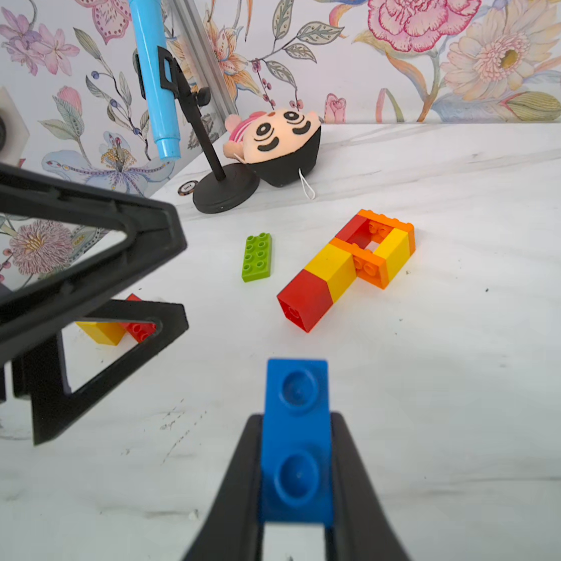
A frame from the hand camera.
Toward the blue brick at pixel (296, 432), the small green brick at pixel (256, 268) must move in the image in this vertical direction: down.
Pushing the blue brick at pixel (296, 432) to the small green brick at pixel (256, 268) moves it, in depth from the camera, farther
